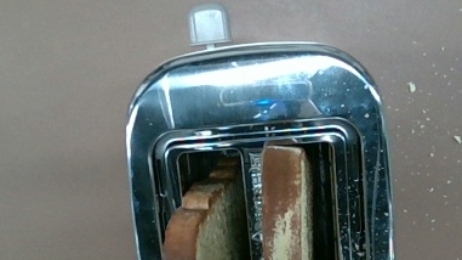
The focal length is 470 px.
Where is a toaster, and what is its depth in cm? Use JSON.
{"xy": [218, 101], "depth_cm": 26.0}
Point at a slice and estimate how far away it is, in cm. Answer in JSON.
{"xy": [285, 173], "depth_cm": 22.3}
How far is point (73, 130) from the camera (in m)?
0.452
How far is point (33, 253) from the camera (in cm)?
47.5
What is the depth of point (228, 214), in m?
0.292
